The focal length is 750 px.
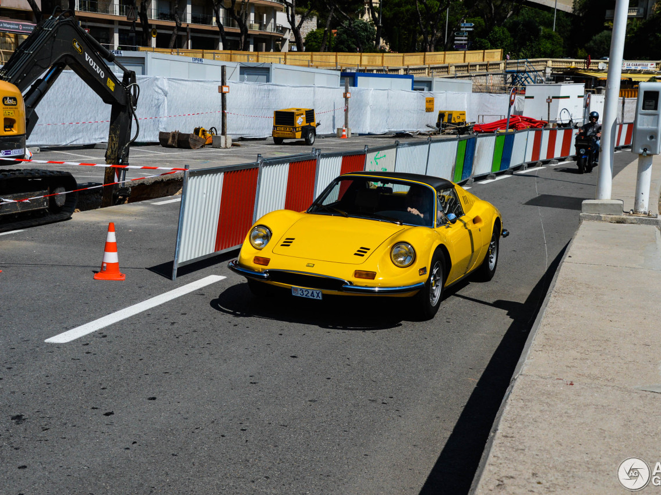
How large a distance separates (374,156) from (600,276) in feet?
22.7

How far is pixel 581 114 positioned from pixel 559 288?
5344cm

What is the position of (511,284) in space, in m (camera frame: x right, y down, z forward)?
(2.33, 0.47, 9.65)

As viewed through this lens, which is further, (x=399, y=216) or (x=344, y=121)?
(x=344, y=121)

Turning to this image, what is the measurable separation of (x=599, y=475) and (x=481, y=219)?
5810 millimetres

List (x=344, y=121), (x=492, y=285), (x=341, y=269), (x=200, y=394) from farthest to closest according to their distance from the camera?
(x=344, y=121)
(x=492, y=285)
(x=341, y=269)
(x=200, y=394)

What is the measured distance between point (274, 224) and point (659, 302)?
156 inches

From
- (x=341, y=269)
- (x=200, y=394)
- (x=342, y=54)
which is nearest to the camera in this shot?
(x=200, y=394)

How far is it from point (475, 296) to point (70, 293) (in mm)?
4684

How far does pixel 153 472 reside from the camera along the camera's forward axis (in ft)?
14.2

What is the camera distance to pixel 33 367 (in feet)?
19.4

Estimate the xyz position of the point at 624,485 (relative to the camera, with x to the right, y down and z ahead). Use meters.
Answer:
(1.48, 1.20, 3.76)

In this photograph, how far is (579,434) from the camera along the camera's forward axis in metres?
4.32

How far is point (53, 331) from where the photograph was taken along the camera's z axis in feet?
22.4

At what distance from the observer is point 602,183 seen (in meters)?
12.4

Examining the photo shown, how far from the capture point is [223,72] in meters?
31.3

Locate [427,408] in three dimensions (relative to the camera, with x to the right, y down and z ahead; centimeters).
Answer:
(71, 118, 548)

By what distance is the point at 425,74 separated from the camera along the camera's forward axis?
7875cm

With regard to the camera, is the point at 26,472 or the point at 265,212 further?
the point at 265,212

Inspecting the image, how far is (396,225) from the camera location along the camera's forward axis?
26.4 ft

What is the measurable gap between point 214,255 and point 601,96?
58.2m

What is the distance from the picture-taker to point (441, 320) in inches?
310
